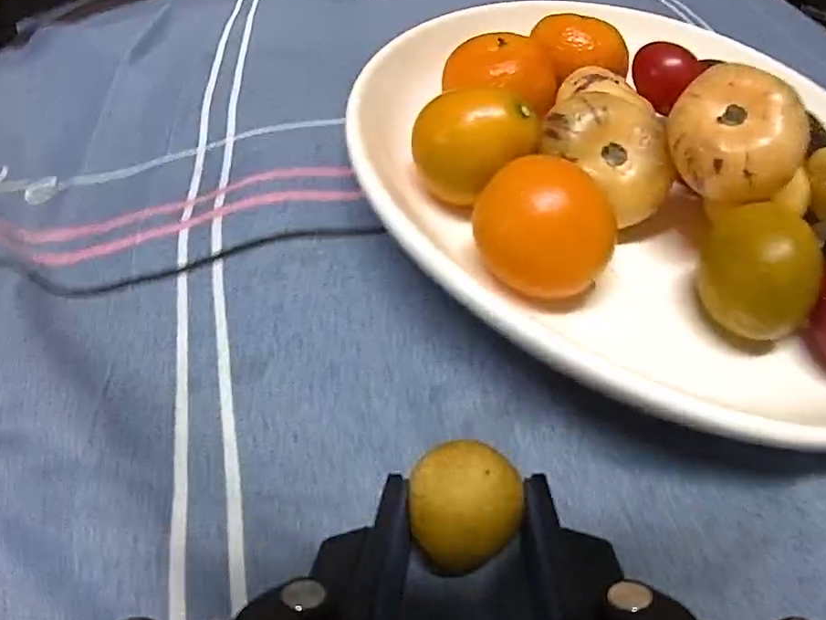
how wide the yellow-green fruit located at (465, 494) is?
26 millimeters
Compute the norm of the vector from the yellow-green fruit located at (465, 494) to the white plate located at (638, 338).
76 millimeters
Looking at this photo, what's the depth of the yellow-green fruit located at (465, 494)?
109 millimeters
